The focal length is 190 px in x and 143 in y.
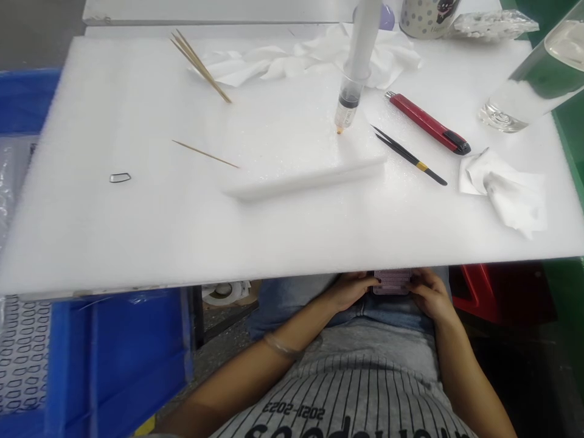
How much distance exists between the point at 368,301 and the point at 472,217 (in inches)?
10.34

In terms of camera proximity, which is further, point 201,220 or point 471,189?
point 201,220

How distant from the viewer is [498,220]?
14.3cm

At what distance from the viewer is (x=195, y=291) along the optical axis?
1.786 feet

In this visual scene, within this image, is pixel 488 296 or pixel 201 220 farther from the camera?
pixel 488 296

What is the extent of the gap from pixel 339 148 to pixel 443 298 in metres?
0.32

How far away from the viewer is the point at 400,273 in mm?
301

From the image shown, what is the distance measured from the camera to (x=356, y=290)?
28.2 centimetres

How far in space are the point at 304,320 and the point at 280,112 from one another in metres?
0.34

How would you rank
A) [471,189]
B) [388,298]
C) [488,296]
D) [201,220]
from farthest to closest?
[488,296]
[388,298]
[201,220]
[471,189]

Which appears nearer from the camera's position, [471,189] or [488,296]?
[471,189]

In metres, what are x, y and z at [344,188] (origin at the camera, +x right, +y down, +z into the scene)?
(0.054, -0.043, 0.204)

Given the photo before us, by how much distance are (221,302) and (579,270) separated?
3.151ft

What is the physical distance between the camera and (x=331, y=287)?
0.31m

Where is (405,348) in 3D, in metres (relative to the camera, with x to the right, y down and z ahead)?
(0.157, 0.253, 0.245)

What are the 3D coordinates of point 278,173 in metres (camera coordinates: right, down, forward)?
(-0.010, -0.052, 0.183)

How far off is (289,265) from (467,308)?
0.64m

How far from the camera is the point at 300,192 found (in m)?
0.22

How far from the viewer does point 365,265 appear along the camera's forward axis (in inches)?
7.12

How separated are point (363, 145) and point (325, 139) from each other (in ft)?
0.12

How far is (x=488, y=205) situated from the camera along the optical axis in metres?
0.15

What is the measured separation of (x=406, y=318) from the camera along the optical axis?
0.916ft

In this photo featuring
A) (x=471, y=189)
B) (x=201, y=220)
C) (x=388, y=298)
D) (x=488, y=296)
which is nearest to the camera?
(x=471, y=189)
